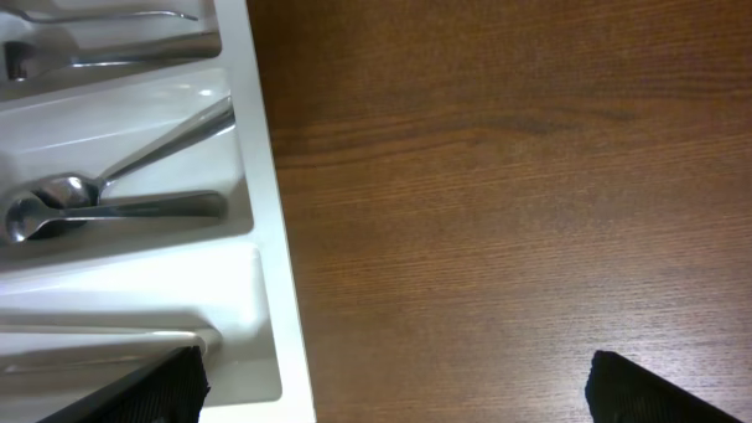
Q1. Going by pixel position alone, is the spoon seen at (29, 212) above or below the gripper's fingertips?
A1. above

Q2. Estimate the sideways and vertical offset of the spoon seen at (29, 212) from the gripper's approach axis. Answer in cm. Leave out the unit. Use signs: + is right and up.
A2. -27.4, -4.6

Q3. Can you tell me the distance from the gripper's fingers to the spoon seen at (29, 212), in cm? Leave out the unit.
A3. 34.2

